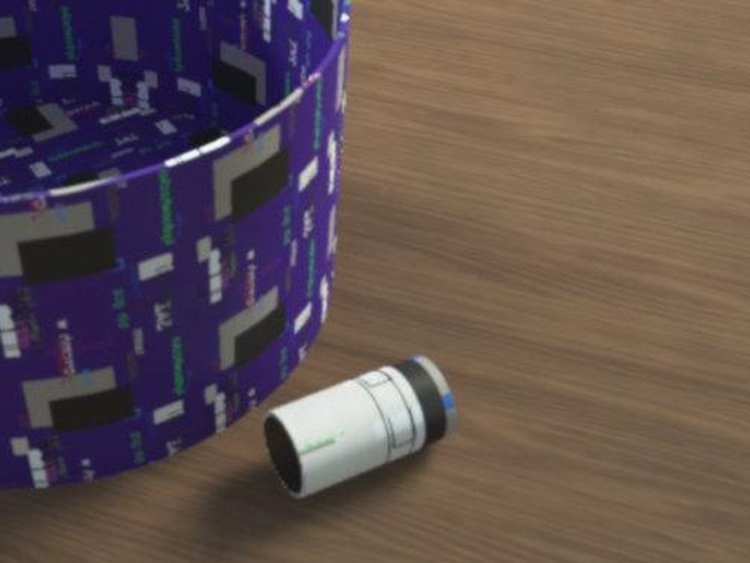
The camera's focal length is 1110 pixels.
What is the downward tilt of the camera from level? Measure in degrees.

about 41 deg

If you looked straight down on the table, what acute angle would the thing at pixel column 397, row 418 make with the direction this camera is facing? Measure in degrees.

about 56 deg

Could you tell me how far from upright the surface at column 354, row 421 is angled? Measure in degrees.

about 60 deg

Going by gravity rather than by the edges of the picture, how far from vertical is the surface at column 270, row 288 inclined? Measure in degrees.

about 0 deg

